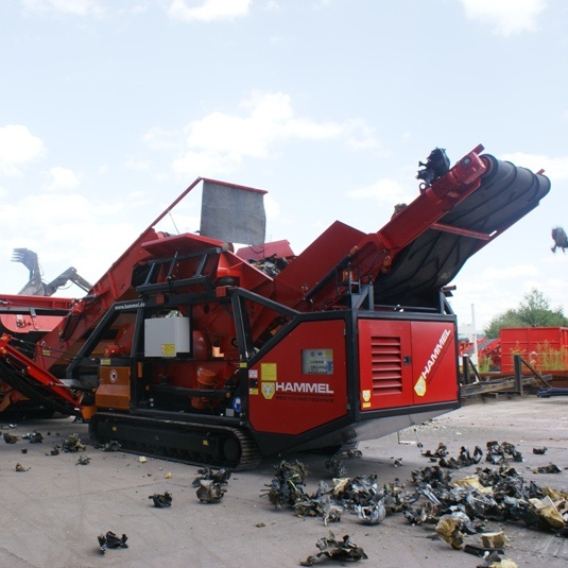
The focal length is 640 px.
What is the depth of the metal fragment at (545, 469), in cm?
903.2
